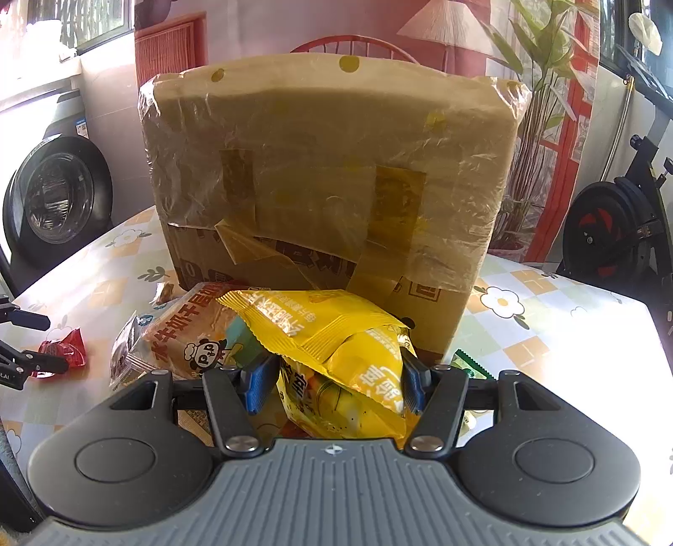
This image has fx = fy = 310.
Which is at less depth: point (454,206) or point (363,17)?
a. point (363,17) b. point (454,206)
b. point (454,206)

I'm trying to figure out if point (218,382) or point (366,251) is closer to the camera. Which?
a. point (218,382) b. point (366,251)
a. point (218,382)

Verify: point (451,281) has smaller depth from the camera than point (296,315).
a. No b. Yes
a. No

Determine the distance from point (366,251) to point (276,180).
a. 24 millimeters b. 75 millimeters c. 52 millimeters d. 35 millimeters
b. 75 millimeters

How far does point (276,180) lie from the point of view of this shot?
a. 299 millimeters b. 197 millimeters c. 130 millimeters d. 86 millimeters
b. 197 millimeters

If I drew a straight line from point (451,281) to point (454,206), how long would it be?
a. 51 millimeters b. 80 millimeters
a. 51 millimeters

